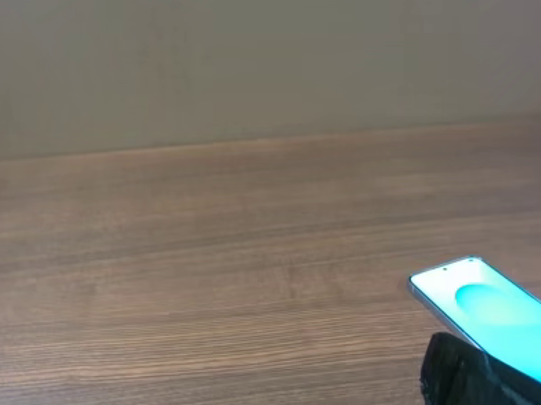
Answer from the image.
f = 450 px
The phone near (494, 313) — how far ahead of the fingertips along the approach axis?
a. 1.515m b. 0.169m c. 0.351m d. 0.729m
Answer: b. 0.169m
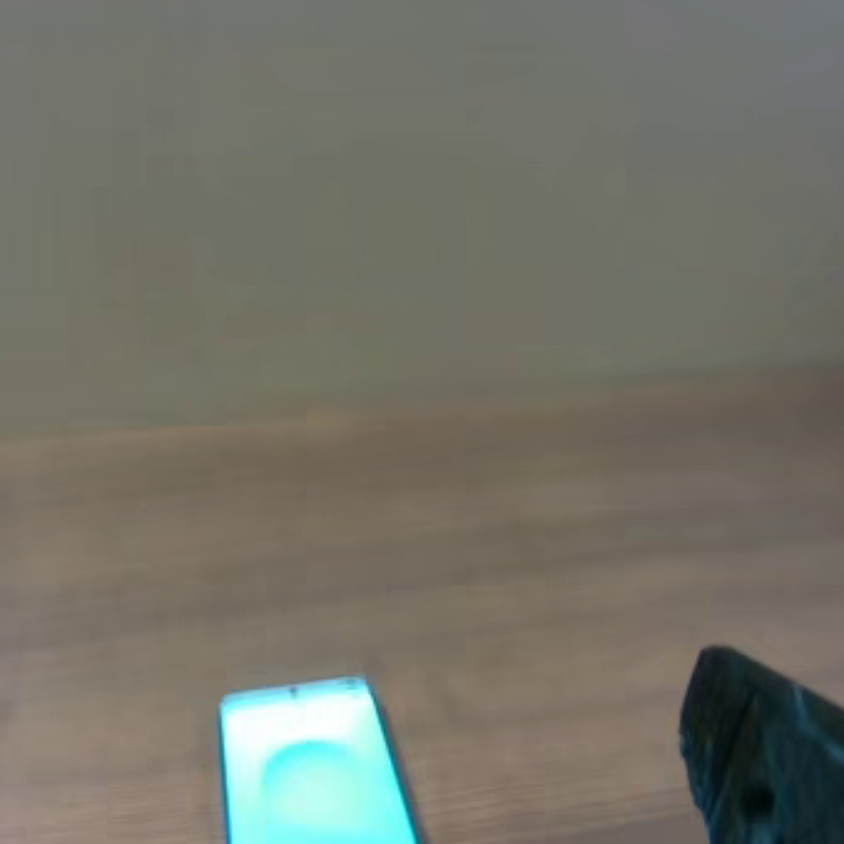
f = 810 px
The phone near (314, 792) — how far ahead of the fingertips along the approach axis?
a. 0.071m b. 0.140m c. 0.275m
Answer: b. 0.140m
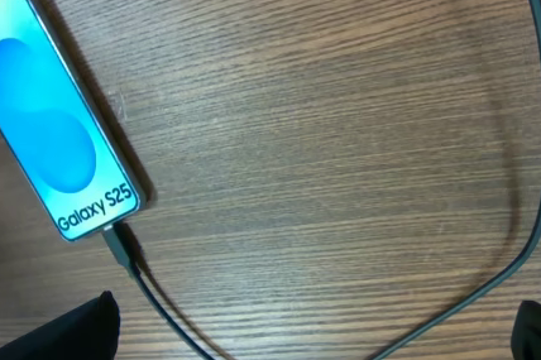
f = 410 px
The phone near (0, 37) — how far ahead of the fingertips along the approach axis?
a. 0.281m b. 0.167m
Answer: b. 0.167m
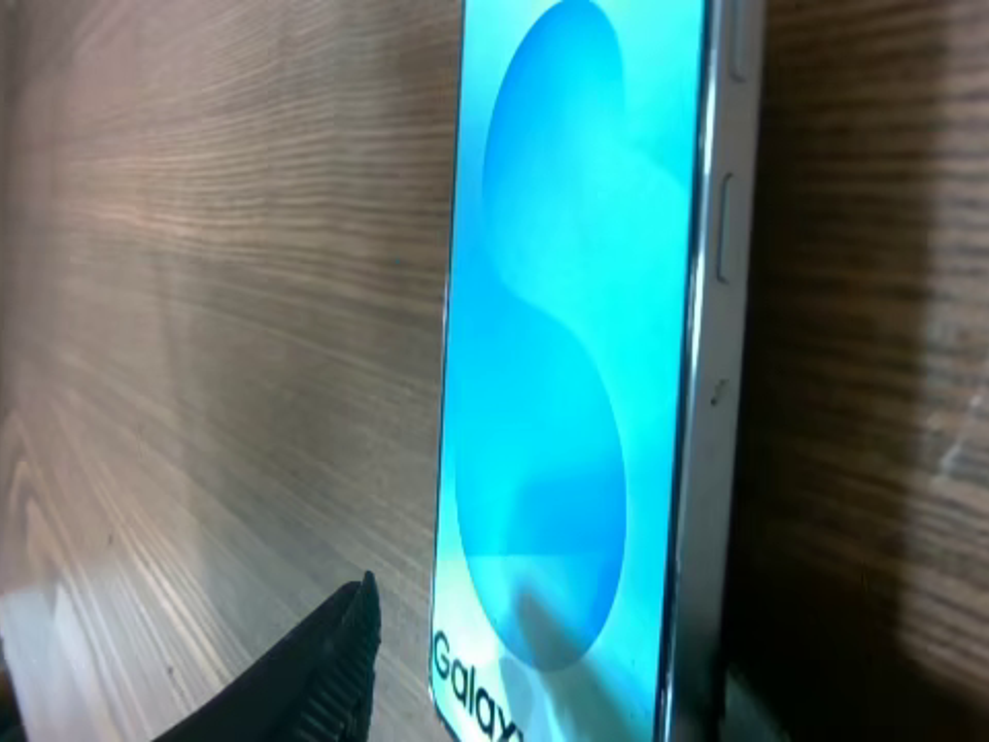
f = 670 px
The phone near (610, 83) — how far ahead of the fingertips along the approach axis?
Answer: 0.019m
